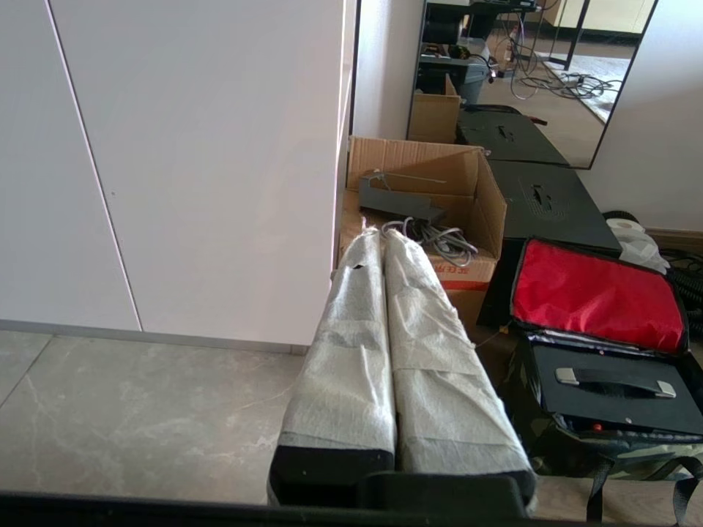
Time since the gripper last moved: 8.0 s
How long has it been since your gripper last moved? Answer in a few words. 8.0 seconds
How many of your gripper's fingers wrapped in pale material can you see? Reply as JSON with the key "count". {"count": 2}
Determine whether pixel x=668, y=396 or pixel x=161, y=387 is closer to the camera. Closer: pixel x=668, y=396
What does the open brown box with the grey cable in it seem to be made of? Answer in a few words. Corrugated cardboard
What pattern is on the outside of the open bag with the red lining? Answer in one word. Camouflage
